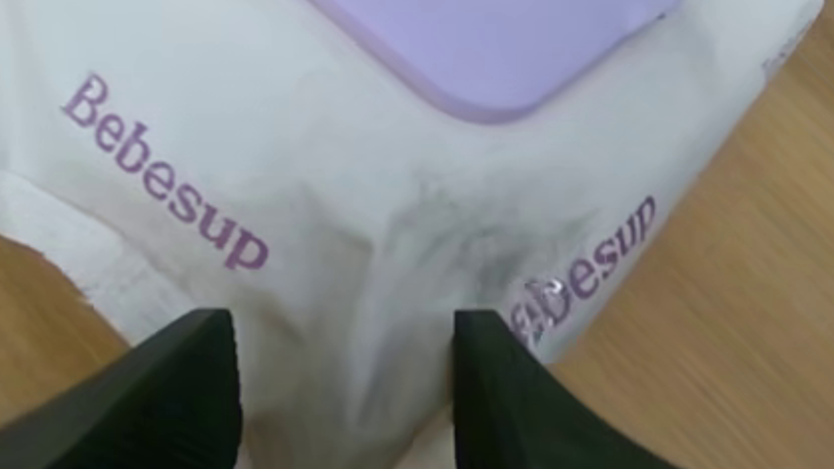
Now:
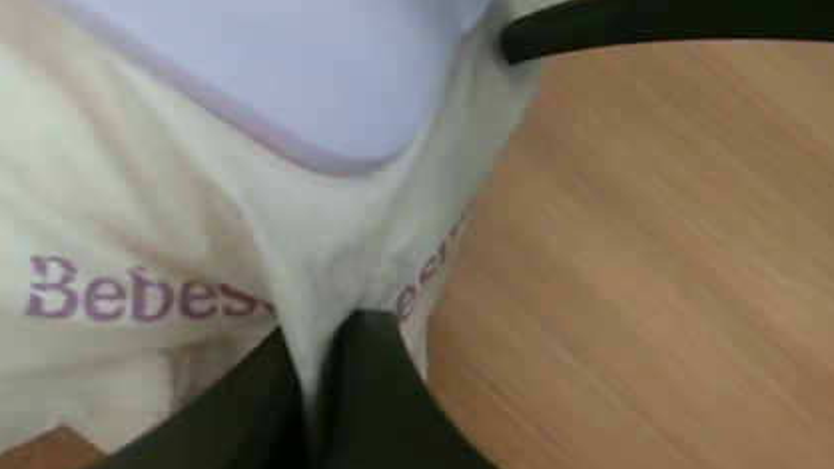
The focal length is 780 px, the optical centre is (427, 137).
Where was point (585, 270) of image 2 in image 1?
[786, 293]
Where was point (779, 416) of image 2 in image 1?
out of view
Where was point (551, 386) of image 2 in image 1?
[753, 394]
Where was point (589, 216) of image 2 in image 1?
[790, 243]
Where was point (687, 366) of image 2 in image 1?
out of view
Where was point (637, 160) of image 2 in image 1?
out of view
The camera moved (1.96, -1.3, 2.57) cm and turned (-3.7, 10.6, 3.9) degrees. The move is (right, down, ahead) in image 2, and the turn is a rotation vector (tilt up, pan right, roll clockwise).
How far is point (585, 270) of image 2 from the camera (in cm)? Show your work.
In image 1: (786, 293)
Lens distortion: small
Corrected for the turn = (786, 293) rotated by (3.7, -10.6, -3.9) degrees = (628, 215)
Shift in y = 215 - 270 = -55 px
Pixels from centre = 215 - 137 = 78 px
Depth = (focal length * move down - pixels from centre * move ahead) / shift = (780 * (-1.3) - 78 * 2.57) / (-55) = (-1014 - 200.46) / (-55) = -1214.46 / (-55) = 22.1 cm
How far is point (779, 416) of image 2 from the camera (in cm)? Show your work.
In image 1: out of view, so can't triangulate
Depth ~ 22.3 cm
